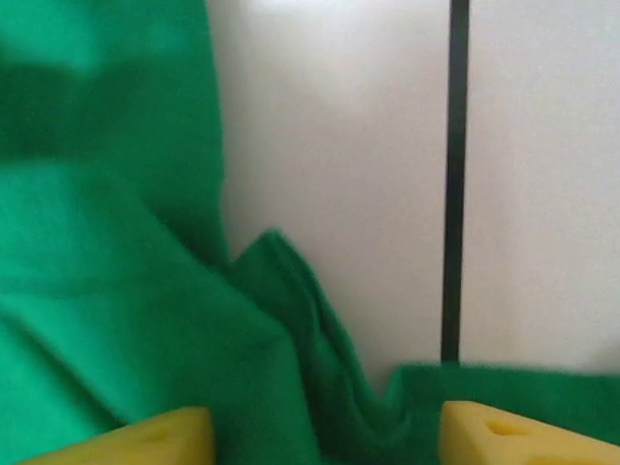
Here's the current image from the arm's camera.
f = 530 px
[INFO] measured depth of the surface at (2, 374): 12.1cm
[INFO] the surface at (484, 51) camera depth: 10.7cm
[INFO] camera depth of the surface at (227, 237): 11.7cm
